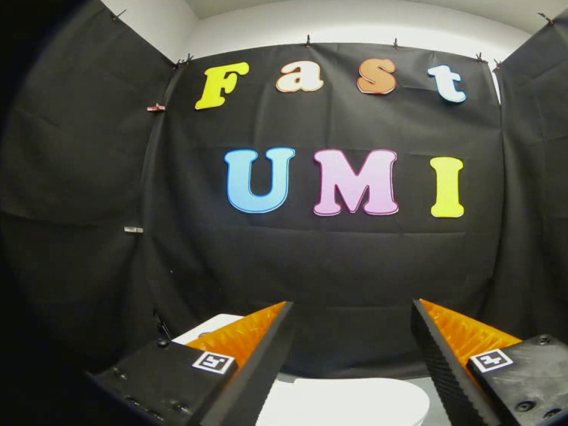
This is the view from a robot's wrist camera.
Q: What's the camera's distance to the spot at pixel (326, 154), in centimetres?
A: Roughly 104.3 centimetres
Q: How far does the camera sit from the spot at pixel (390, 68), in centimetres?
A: Roughly 108.1 centimetres
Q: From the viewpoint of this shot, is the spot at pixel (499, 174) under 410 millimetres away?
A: No
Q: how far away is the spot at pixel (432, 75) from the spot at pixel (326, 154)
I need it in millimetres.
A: Roughly 893 millimetres
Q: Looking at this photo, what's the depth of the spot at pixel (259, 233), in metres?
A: Roughly 1.045 metres
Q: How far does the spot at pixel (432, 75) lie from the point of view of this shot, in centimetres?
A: Roughly 102.5 centimetres
